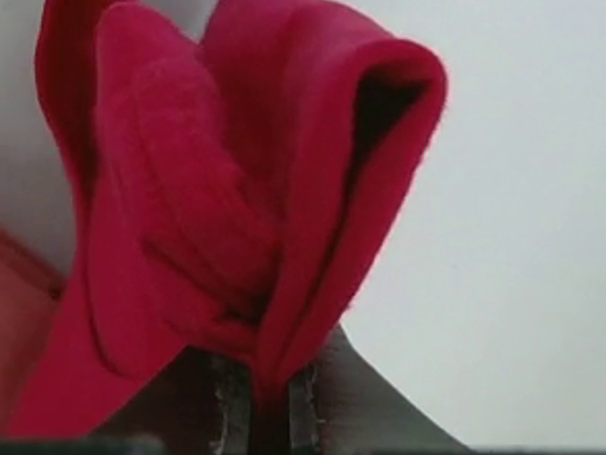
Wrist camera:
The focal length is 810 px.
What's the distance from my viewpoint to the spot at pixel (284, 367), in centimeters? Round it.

That's 10 centimeters.

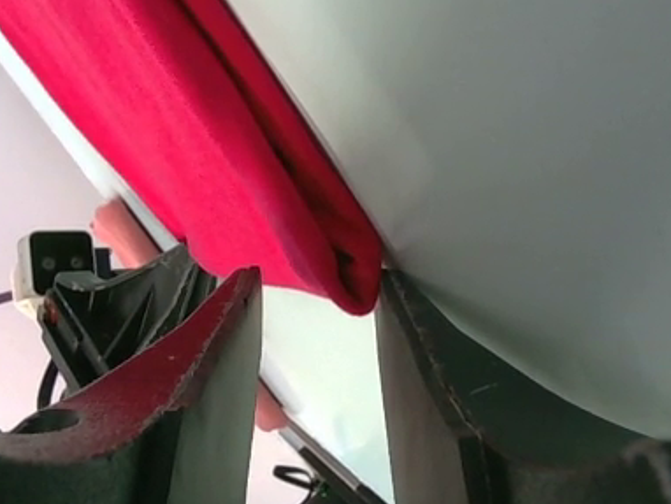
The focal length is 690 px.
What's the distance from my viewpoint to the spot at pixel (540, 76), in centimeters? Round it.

That's 8 centimeters.

